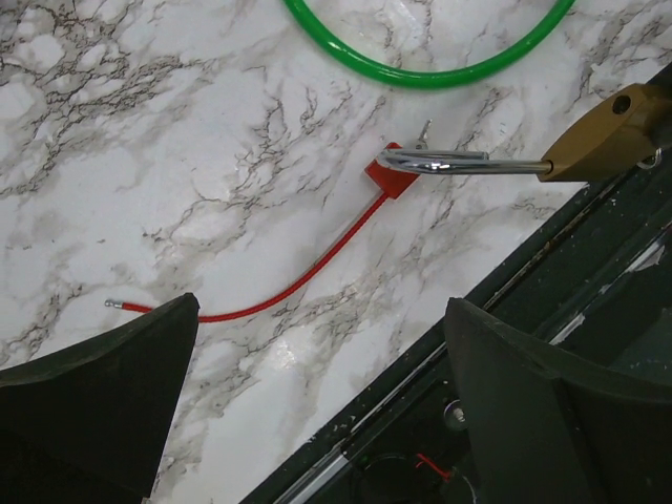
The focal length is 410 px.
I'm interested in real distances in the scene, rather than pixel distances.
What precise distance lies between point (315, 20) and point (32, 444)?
0.31 metres

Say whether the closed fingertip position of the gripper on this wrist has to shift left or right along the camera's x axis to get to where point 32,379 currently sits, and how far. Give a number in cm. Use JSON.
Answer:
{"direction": "left", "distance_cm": 5.1}

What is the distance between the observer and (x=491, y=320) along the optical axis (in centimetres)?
11.8

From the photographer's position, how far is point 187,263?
32.6 cm

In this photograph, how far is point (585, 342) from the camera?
378mm

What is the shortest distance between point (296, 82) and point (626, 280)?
0.34 meters

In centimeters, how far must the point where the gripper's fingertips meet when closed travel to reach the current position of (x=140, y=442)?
6.9

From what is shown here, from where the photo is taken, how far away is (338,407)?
1.185 ft

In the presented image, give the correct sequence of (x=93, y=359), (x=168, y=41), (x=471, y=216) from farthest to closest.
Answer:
(x=471, y=216)
(x=168, y=41)
(x=93, y=359)

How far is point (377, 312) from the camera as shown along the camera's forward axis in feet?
1.16

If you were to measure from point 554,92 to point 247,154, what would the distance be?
260 mm

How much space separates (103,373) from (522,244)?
0.35m

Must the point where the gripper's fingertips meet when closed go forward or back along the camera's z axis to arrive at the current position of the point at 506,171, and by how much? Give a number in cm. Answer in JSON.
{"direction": "forward", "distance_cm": 3.9}

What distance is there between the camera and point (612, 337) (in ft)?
1.25

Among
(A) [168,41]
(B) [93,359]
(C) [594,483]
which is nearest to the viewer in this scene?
(C) [594,483]

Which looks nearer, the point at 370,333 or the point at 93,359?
the point at 93,359

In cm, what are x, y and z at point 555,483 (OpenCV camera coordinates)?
(4.0, 4.2, 7.5)

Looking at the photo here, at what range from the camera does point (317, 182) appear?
32.9 cm

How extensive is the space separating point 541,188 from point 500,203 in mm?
39

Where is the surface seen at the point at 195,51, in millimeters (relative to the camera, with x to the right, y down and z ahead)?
(-107, -153, 304)

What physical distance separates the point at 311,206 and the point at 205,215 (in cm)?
8.4

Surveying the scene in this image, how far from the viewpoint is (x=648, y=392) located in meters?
0.07

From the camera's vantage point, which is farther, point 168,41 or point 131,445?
point 168,41

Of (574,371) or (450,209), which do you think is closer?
(574,371)

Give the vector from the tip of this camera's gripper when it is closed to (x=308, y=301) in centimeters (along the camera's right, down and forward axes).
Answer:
(-1.9, 1.9, 19.4)

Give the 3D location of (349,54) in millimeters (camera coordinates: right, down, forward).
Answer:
(8, -153, 308)

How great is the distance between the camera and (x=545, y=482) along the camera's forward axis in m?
0.08
